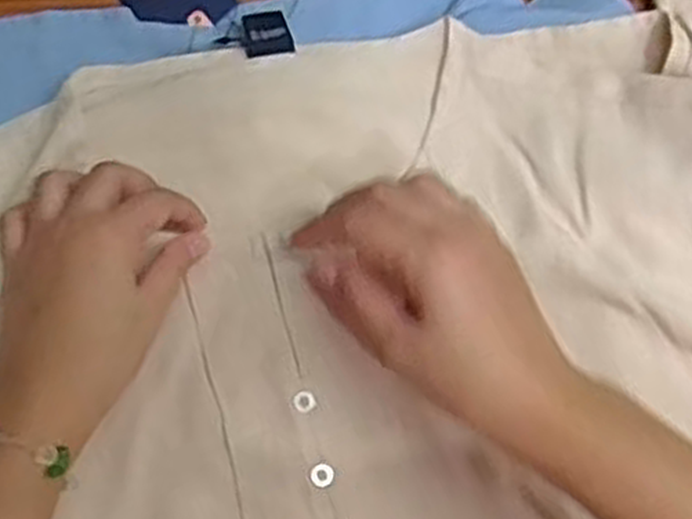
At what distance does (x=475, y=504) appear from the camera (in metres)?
0.476

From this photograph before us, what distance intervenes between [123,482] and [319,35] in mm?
248

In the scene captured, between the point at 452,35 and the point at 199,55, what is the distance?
0.425 feet

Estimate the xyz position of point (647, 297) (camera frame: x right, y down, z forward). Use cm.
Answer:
(14.2, 1.8, 48.8)

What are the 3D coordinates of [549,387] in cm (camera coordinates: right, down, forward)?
(7.8, 5.0, 39.3)

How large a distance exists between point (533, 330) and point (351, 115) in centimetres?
15.4

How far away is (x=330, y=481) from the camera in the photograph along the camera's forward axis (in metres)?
0.456

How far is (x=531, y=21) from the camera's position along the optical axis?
0.516 m

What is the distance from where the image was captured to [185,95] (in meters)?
0.483

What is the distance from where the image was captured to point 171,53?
1.646ft

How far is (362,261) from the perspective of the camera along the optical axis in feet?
1.334

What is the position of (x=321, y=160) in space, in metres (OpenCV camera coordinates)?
(-0.013, -0.050, 0.493)

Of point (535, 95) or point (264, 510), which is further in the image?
point (535, 95)

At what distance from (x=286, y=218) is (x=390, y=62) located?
9.7 centimetres

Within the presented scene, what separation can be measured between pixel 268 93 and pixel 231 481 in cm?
19.2

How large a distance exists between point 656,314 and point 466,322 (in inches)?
5.53

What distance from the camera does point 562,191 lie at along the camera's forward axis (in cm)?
49.9

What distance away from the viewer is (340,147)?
0.496m

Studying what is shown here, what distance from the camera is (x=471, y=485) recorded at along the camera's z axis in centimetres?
47.8
